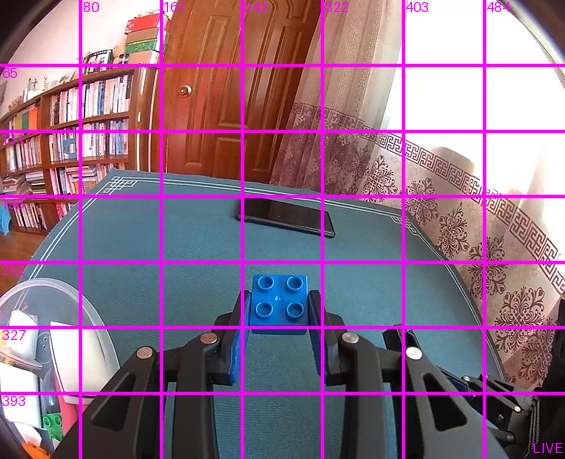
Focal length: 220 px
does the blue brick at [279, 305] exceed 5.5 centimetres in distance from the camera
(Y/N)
Y
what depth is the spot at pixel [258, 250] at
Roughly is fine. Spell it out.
Twenty-nine centimetres
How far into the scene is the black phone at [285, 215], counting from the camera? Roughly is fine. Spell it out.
Thirty-six centimetres
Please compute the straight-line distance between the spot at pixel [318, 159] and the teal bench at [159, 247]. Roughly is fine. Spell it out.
Sixty-three centimetres
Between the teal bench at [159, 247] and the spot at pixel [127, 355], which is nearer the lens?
The spot at pixel [127, 355]
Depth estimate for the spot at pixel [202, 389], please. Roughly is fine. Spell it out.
Five centimetres
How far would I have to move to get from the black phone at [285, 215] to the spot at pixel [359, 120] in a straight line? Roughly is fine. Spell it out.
Fifty-two centimetres
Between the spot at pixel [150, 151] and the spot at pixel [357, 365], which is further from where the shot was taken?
The spot at pixel [150, 151]
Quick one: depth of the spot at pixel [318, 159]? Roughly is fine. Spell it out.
Seventy-two centimetres
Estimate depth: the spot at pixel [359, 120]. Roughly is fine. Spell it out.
Sixty-one centimetres
